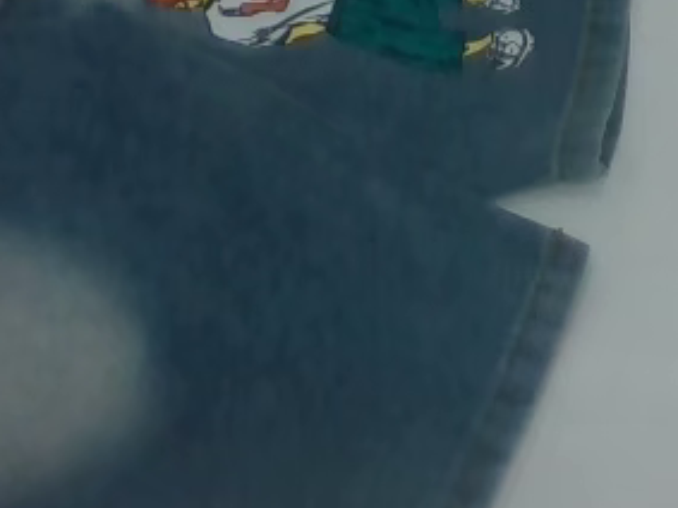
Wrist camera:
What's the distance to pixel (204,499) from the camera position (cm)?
About 47.4 cm
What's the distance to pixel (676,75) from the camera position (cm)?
About 57.5 cm
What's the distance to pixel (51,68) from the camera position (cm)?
About 58.2 cm
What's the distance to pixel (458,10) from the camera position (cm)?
About 60.4 cm
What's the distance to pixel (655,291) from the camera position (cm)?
About 51.2 cm
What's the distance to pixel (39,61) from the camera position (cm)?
About 58.6 cm
